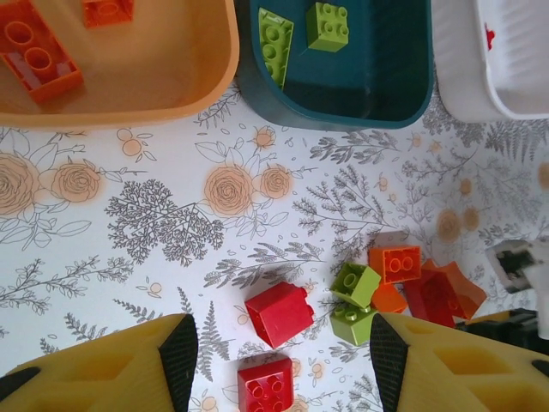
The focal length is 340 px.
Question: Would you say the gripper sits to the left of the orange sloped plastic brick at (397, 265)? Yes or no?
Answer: yes

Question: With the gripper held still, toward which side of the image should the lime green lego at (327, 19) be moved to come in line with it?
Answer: left

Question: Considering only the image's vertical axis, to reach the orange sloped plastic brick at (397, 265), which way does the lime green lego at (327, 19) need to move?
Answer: down

